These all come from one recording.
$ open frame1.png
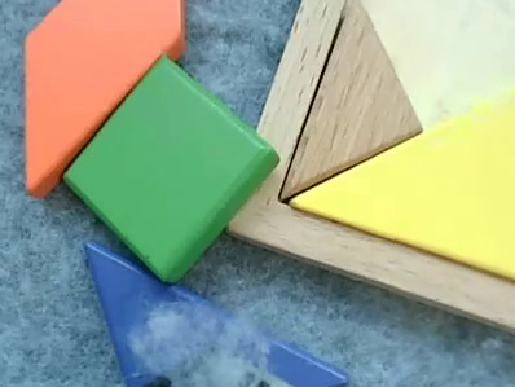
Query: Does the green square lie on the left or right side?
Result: Left
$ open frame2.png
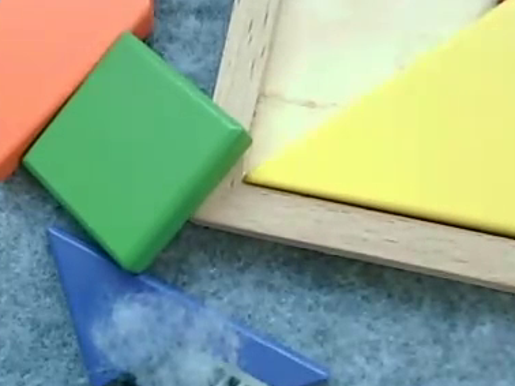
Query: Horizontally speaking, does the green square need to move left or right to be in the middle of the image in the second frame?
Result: Right
